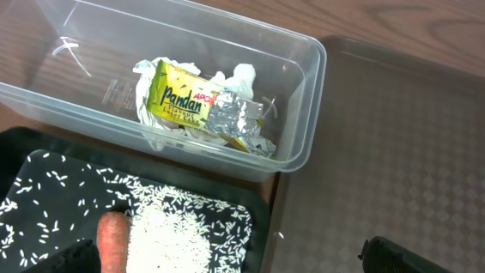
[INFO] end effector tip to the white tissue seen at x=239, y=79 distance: 9.5 inches.
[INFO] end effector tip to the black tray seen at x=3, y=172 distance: 11.2 inches.
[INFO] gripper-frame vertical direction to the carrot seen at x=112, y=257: Down.
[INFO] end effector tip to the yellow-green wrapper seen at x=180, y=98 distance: 8.3 inches.
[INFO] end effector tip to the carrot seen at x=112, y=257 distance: 7.7 inches.
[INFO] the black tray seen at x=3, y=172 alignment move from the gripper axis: Left: 8.7 inches; down: 2.5 inches.
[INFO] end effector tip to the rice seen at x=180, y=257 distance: 7.7 inches.
